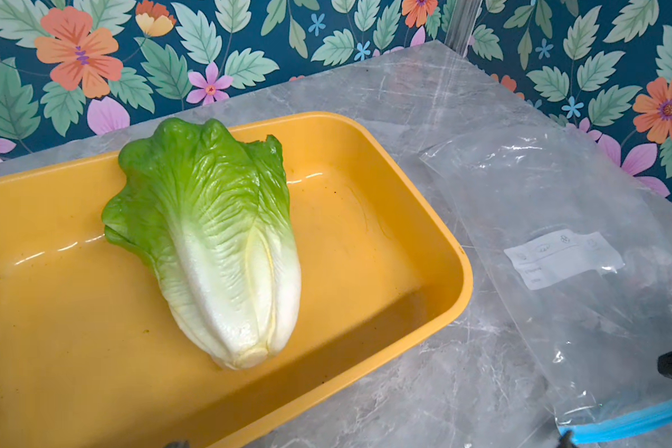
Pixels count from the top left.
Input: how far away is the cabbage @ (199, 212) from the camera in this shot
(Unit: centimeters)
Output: ~26.4 centimeters
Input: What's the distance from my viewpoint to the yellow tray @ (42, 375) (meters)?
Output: ~0.268 meters
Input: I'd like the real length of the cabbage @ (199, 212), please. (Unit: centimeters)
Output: ~17.3 centimeters
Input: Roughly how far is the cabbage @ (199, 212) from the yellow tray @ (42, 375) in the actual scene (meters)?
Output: ~0.158 meters
